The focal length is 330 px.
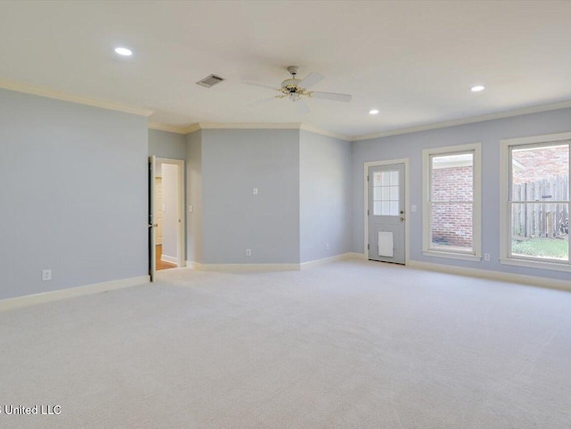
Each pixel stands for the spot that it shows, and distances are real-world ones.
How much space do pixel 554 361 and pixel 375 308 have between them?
1689mm

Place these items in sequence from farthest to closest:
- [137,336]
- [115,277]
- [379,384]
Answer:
[115,277], [137,336], [379,384]

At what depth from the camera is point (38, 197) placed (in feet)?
14.1

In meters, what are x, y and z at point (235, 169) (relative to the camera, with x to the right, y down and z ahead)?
(-0.92, -0.83, 6.13)

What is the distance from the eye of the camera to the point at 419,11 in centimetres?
249

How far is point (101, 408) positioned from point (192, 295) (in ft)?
8.11

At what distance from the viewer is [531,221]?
5.10 metres

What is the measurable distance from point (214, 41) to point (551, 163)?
511 centimetres

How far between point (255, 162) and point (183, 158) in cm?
147

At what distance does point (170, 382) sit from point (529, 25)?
3.91 m

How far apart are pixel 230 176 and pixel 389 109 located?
298 cm

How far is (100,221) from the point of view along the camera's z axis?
484 cm

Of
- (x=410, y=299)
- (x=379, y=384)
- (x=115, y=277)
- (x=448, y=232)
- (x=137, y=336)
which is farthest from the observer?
(x=448, y=232)

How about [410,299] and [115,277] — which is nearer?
[410,299]

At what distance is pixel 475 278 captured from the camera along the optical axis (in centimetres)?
540

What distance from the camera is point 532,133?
4.99 m

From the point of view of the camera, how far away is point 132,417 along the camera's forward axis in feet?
6.43

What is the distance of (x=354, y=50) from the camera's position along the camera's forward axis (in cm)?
315

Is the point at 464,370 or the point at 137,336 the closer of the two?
the point at 464,370

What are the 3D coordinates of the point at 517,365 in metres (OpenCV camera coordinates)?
(1.78, 1.16, 2.50)

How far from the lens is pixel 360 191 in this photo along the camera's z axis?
24.0 feet

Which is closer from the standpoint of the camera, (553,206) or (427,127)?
(553,206)

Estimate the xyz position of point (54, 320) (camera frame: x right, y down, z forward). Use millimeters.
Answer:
(-2442, 1128, 3601)
